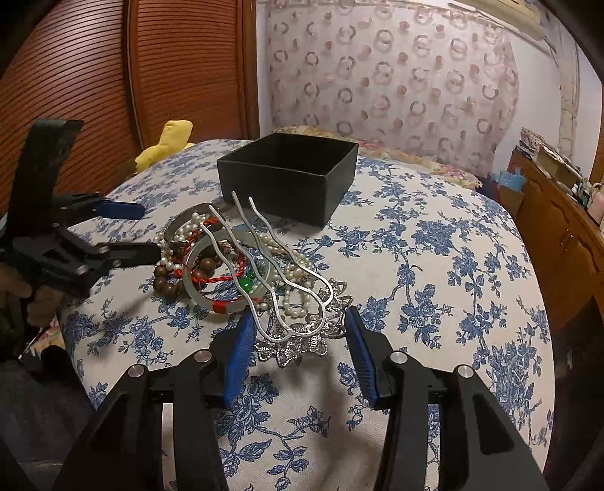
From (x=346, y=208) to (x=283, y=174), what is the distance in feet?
0.292

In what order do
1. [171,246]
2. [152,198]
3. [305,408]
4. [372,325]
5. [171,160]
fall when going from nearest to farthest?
[305,408] → [372,325] → [171,246] → [152,198] → [171,160]

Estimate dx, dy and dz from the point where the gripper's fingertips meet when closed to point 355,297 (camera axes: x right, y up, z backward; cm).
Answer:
(4.1, 0.5, -4.2)

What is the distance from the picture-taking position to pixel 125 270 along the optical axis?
18.9 cm

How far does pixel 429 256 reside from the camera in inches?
7.99

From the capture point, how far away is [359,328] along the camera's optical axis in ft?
0.310

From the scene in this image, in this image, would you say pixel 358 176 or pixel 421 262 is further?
pixel 358 176

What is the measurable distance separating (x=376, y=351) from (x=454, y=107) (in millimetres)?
2180

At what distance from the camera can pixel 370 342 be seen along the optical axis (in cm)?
8.4

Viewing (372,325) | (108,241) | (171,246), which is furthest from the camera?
(108,241)

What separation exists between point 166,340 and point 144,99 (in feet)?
3.229

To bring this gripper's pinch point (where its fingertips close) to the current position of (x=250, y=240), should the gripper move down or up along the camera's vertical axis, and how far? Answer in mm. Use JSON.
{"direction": "up", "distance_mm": 49}

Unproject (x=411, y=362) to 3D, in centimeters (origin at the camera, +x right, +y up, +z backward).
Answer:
(3.9, -3.8, -7.0)

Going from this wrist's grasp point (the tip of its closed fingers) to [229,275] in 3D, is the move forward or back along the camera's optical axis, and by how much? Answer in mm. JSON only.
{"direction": "forward", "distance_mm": 58}

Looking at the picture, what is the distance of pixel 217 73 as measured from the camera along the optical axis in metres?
0.890

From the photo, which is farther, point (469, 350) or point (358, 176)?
point (358, 176)

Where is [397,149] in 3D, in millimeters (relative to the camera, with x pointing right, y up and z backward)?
(883, 966, -1843)

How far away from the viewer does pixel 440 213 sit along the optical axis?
0.261m

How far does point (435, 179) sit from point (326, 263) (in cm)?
28.5

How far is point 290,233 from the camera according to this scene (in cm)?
22.6

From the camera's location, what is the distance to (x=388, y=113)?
165.8 centimetres

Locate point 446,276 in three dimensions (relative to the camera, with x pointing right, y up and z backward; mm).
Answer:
(134, -20, -184)

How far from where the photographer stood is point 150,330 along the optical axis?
5.72 inches

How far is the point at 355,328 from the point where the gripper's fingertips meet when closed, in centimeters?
4.1

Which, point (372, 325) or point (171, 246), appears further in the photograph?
point (171, 246)

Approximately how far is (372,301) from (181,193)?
0.290 meters

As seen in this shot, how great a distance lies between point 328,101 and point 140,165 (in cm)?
185.5
